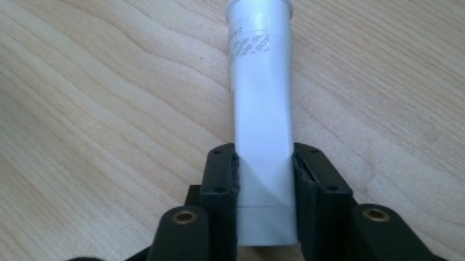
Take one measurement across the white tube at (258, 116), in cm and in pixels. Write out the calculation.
Physical span ~ 1.6 cm
Opposite edges: (234, 117), (291, 115)
Span in the image = sqrt((291 - 234)**2 + (117 - 115)**2) = 57 px
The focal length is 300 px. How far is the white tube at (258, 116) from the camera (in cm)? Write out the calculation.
Distance from the camera = focal length * physical span / span in the image = 300 * 1.6 / 57 = 8.4 cm
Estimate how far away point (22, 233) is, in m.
0.11
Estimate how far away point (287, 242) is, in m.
0.08
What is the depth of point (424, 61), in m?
0.13
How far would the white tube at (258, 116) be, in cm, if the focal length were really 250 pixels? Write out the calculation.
Distance from the camera = focal length * physical span / span in the image = 250 * 1.6 / 57 = 7.0 cm
